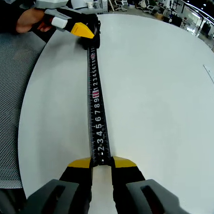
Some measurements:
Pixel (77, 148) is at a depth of 129 mm.
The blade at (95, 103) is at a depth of 143 mm.
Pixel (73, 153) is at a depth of 126 mm.
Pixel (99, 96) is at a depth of 147 mm.
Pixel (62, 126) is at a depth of 142 mm.
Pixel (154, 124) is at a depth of 142 mm.
